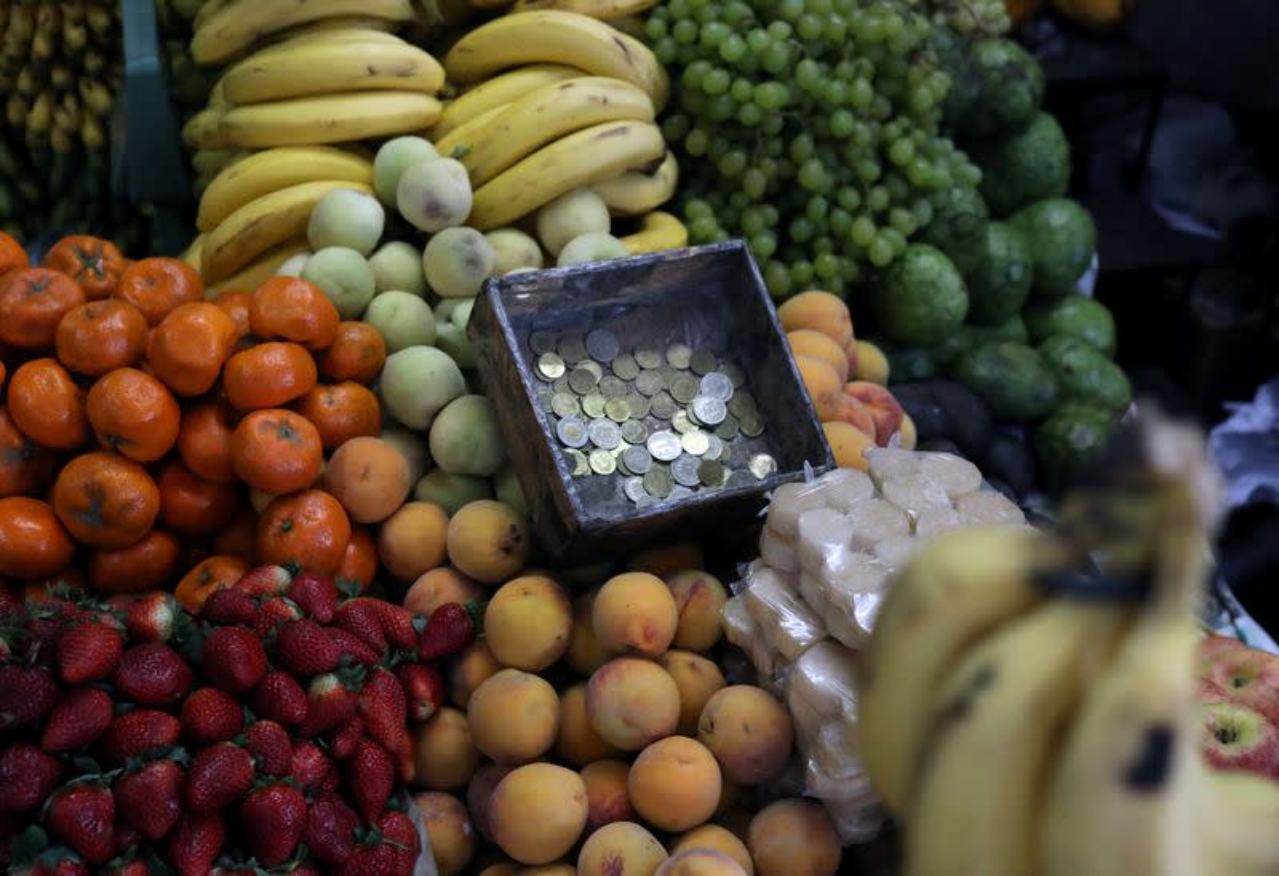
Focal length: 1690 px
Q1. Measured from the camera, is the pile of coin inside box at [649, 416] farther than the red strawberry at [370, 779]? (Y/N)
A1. Y.

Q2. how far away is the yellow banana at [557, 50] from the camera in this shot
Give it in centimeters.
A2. 132.7 cm.

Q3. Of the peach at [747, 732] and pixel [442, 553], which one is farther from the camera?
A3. Pixel [442, 553].

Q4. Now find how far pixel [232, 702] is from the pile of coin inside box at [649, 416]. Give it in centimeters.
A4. 35.8 cm.

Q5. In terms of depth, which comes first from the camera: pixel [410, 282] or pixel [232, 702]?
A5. Pixel [232, 702].

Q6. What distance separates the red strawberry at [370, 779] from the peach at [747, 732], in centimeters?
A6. 21.5 cm.

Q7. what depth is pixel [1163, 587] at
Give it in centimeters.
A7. 53.3 cm.

